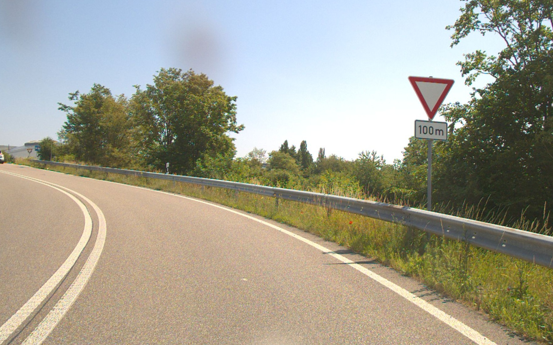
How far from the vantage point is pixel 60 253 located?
9074 millimetres

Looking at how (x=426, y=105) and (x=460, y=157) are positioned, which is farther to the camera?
(x=460, y=157)

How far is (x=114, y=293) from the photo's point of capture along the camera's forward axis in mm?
6374

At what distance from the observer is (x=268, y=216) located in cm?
1492

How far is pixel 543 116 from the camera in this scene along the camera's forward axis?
37.1 ft

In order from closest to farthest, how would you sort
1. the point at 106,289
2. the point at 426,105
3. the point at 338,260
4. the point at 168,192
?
the point at 106,289 < the point at 338,260 < the point at 426,105 < the point at 168,192

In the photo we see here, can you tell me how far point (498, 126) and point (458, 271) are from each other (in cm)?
593

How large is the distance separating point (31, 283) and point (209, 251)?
3.10 meters

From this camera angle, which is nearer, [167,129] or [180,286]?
[180,286]

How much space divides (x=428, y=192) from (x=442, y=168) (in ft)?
2.72

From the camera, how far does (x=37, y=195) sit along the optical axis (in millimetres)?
21391

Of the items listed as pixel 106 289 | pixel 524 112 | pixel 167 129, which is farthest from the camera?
pixel 167 129

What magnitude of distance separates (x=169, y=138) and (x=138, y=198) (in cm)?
2173

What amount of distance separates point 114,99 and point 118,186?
27.3 m

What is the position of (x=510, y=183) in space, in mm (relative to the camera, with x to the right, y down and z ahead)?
(4691, 205, 10612)

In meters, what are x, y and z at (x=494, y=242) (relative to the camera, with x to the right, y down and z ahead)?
(2.60, 0.80, 6.32)

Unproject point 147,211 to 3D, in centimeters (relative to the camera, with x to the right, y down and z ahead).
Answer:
(-387, 111, 1626)

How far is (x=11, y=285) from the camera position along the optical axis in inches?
268

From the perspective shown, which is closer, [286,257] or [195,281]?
[195,281]

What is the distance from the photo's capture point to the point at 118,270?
25.4ft

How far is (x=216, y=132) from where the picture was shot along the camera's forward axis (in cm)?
4058

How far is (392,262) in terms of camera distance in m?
8.12

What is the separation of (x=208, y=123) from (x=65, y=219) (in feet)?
78.2
